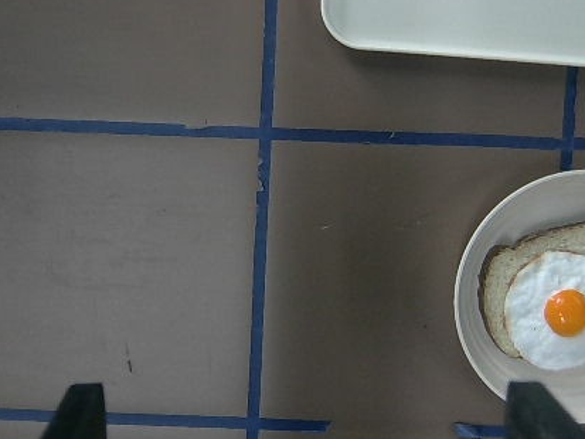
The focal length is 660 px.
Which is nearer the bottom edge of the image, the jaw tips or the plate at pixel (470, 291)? the jaw tips
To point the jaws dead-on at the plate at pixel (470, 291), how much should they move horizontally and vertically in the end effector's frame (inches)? 6.2 to the right; 3.2 down
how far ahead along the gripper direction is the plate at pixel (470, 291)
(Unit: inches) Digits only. 13.6
